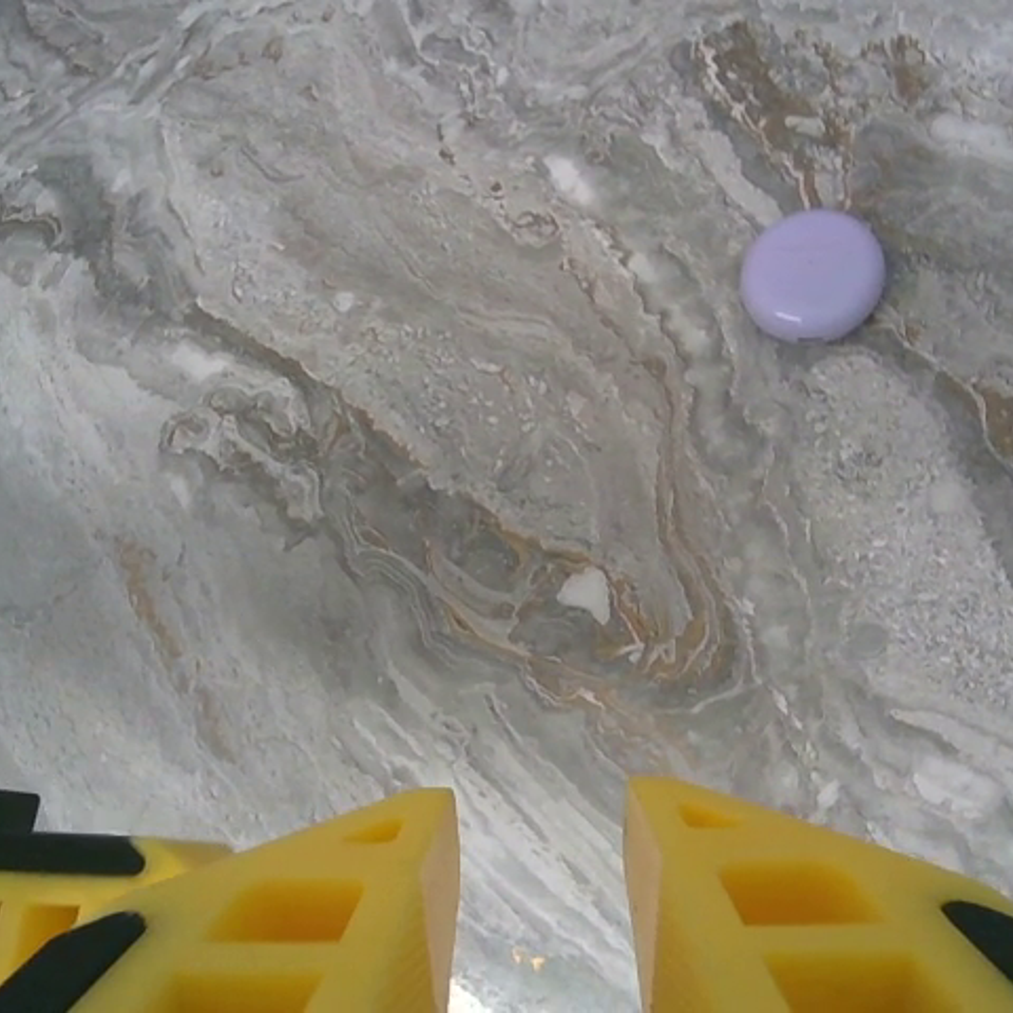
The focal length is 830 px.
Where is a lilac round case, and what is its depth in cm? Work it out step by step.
Position in the image: (811, 283)
Opposite edges: (741, 275), (883, 275)
Apparent span = 883 - 741 = 142 px
Actual span ~ 4.8 cm
Distance = focal length * actual span / apparent span = 830 * 4.8 / 142 = 28.1 cm
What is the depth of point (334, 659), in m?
0.333
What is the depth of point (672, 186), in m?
0.337
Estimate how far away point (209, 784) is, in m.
0.337
